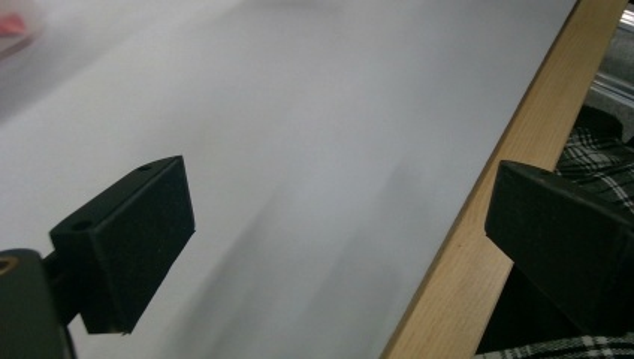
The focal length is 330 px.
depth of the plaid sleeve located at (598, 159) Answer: 27.0cm
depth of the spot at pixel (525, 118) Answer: 17.0cm
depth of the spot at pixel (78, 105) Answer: 15.3cm
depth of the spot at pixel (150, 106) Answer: 15.5cm
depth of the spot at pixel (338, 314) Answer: 11.7cm
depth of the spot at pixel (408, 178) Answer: 14.4cm
